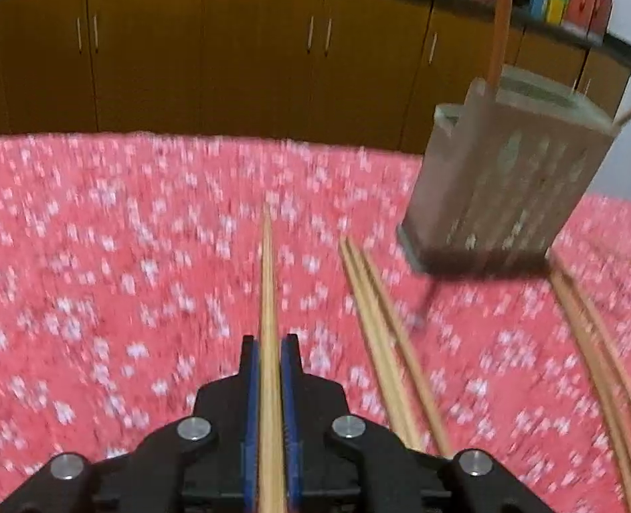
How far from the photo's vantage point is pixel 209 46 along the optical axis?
1175 millimetres

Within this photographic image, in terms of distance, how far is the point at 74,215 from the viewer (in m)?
0.276

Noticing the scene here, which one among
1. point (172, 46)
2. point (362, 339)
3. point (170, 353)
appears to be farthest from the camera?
point (172, 46)

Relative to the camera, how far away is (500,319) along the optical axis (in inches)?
10.85

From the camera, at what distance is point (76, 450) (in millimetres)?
159

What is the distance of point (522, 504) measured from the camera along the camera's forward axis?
0.053m

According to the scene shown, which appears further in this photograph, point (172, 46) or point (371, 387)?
point (172, 46)

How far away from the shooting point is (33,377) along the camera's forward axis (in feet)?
0.588

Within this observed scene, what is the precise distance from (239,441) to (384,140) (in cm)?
156.7

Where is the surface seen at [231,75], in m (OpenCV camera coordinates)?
(-0.269, -0.605, 1.260)

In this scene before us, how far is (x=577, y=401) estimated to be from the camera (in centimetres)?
23.1

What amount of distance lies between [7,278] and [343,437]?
0.261 metres

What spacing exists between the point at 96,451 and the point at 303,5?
132.0 cm

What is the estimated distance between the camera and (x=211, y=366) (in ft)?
0.697

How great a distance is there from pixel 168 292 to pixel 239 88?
4.003 ft

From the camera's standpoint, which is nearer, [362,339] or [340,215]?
[362,339]

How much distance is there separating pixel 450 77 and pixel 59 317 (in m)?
1.517

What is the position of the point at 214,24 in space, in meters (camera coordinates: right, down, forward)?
(-0.304, -0.736, 1.126)

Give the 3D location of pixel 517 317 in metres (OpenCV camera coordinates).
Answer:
(0.153, 0.046, 0.281)

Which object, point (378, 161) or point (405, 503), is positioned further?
point (378, 161)

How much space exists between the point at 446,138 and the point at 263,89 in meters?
1.205

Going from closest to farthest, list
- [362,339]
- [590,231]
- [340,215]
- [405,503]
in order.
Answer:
[405,503] → [362,339] → [340,215] → [590,231]

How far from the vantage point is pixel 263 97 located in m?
1.337
